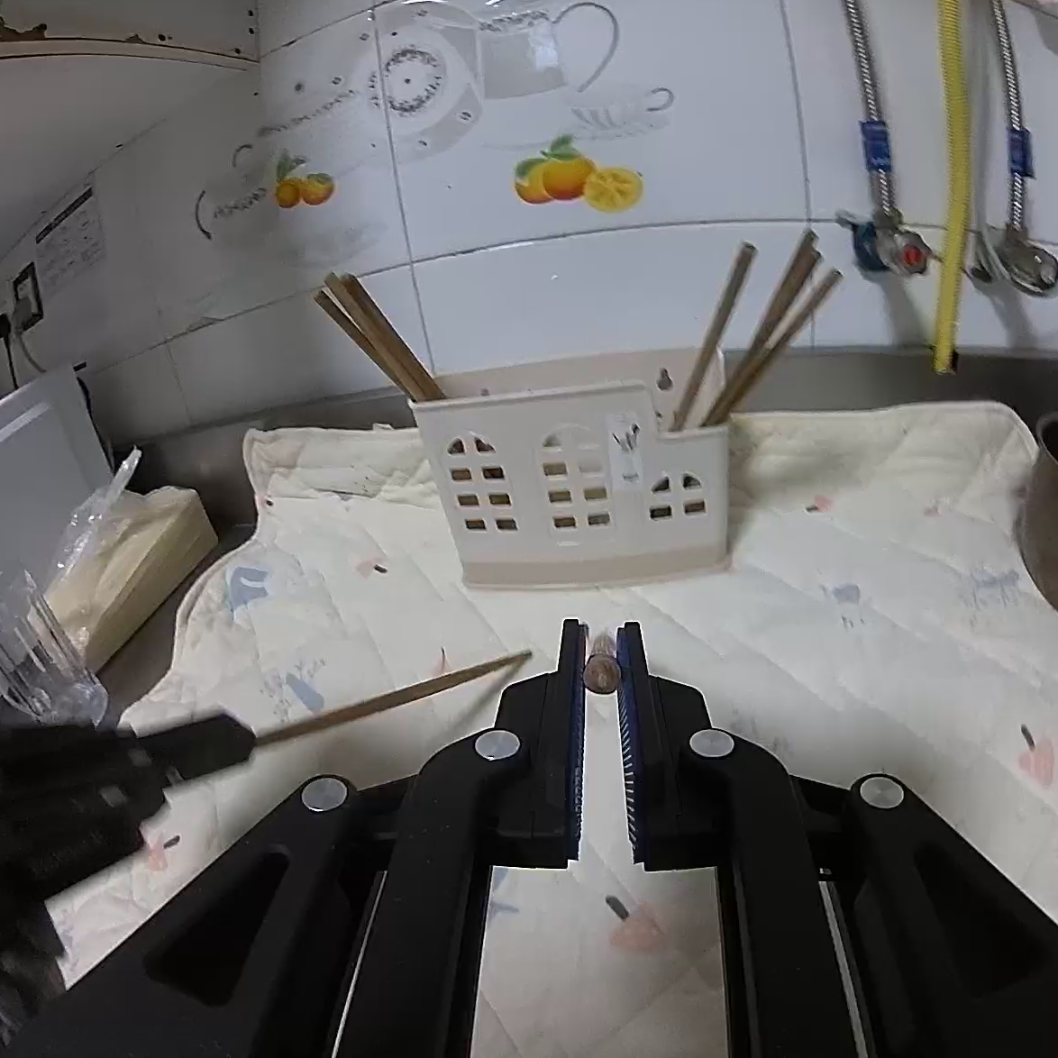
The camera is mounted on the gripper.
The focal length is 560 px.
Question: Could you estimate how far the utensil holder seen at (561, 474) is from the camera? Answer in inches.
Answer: 13.4

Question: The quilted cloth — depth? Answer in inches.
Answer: 12.1

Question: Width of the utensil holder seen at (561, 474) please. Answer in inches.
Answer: 7.4

